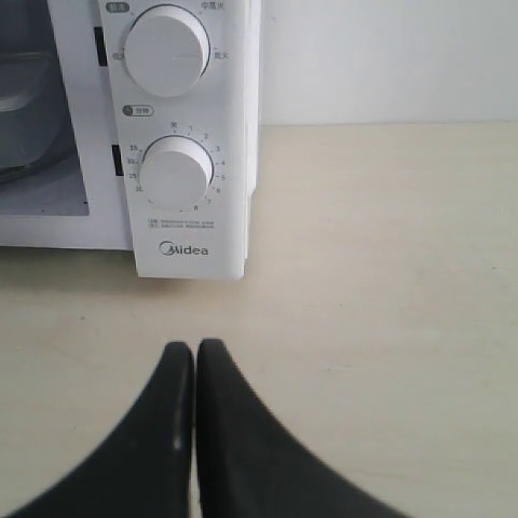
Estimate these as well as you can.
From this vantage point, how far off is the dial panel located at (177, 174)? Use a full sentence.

The distance between the lens and the dial panel located at (177, 174) is 32.2 centimeters.

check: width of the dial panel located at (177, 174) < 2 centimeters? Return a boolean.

False

